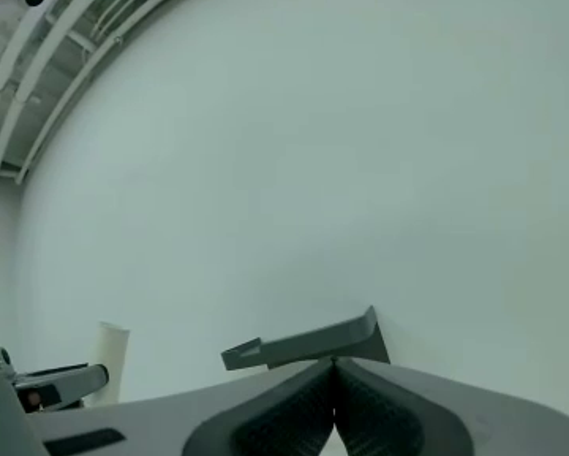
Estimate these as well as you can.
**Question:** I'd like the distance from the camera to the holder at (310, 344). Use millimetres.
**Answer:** 219

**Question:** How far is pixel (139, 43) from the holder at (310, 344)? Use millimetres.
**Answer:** 1326

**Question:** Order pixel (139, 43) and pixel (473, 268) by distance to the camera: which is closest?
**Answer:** pixel (473, 268)

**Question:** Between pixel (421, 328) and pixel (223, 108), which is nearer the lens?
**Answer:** pixel (421, 328)

